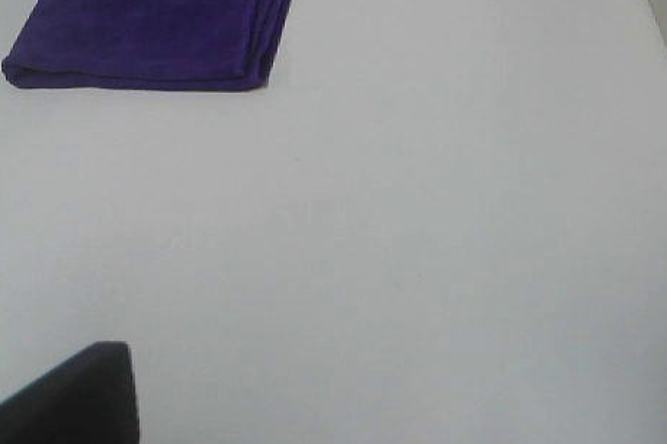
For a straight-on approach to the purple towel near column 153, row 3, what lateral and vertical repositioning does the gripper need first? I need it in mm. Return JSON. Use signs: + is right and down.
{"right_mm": -158, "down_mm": -21}

